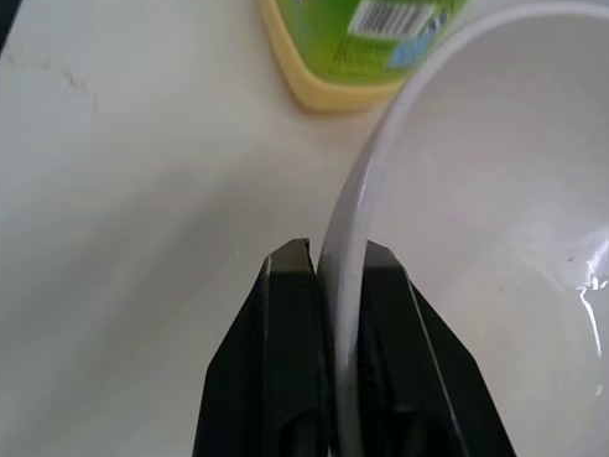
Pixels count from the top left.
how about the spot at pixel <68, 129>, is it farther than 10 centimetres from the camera Yes.
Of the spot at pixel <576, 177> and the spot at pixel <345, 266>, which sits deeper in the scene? The spot at pixel <576, 177>.
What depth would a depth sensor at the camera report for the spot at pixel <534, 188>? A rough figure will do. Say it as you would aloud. Fourteen centimetres.
